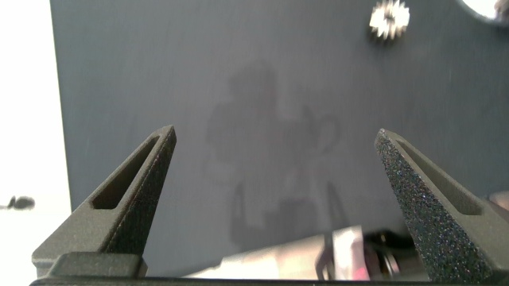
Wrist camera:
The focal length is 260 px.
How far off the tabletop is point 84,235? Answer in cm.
Around 24.7 cm.
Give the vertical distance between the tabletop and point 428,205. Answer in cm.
Around 21.9 cm.
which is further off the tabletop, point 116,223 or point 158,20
Point 116,223.
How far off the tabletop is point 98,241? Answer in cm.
Around 24.8 cm.
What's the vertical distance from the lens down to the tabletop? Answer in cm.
Around 31.3 cm.
